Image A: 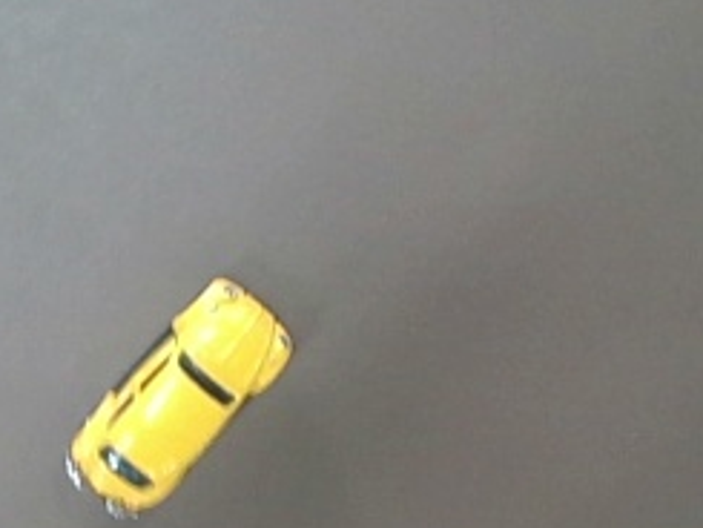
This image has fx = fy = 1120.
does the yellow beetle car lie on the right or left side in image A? left
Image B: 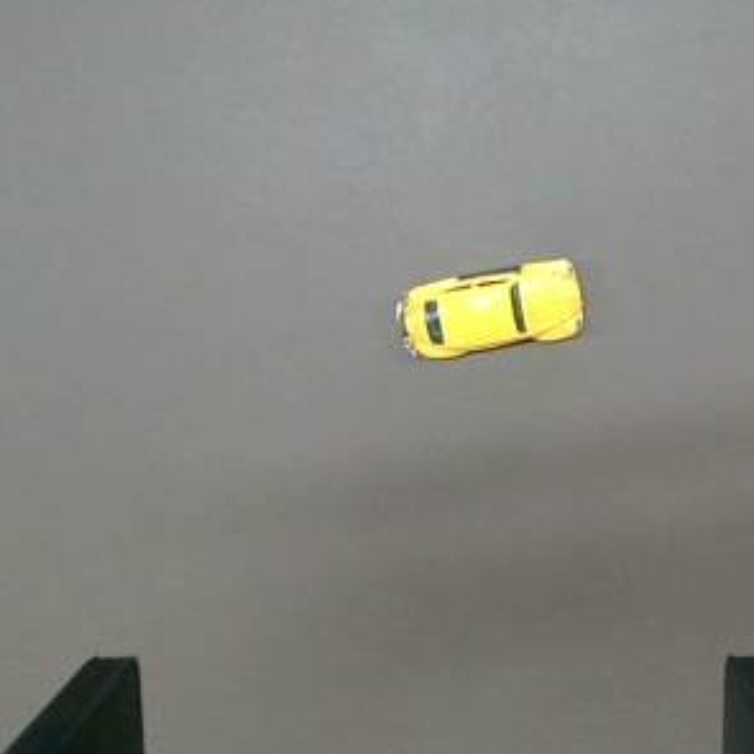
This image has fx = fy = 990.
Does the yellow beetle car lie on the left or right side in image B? right
